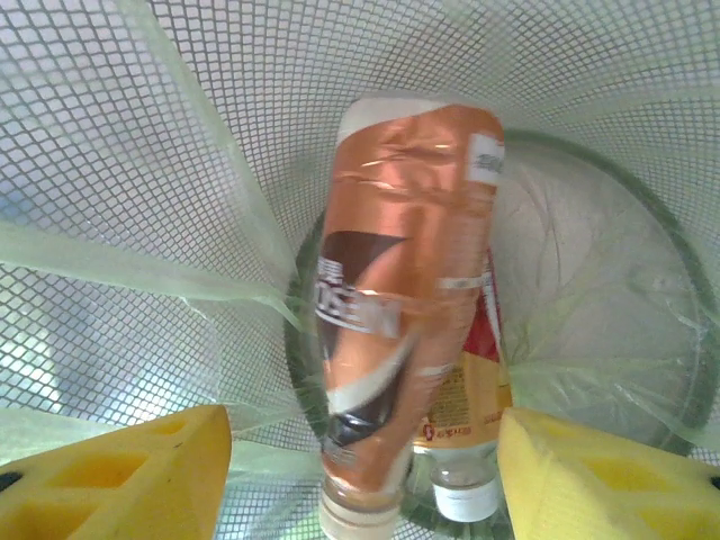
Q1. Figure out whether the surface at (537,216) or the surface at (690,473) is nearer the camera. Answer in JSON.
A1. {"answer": "surface at (690,473)"}

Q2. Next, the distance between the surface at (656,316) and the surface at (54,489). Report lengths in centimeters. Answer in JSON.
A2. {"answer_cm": 24.5}

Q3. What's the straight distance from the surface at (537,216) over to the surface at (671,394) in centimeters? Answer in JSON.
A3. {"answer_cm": 10.8}

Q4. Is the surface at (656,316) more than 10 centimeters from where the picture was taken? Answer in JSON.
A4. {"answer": true}

